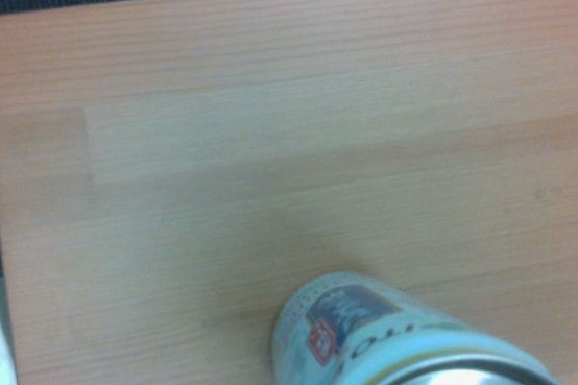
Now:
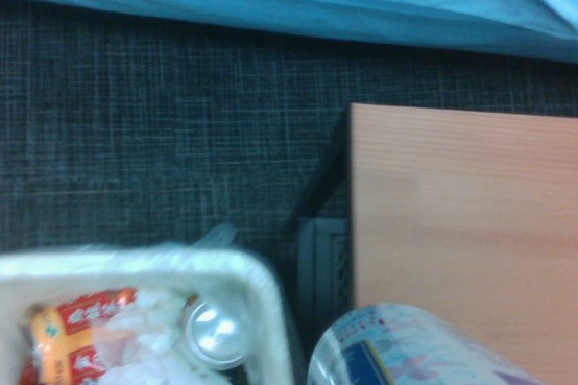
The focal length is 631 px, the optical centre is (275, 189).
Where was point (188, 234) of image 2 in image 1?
hidden
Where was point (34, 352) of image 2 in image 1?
out of view
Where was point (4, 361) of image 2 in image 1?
out of view
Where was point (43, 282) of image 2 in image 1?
out of view
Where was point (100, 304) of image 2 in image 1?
out of view
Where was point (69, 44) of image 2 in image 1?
out of view
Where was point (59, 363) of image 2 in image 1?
out of view
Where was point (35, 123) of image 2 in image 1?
out of view
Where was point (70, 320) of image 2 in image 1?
out of view
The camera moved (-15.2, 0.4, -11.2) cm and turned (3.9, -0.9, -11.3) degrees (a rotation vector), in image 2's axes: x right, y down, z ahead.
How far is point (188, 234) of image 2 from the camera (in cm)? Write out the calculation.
Match in image 1: hidden, so can't triangulate
Depth ~ 77.2 cm
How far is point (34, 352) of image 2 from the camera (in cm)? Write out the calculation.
Match in image 1: out of view, so can't triangulate
Depth ~ 48.5 cm
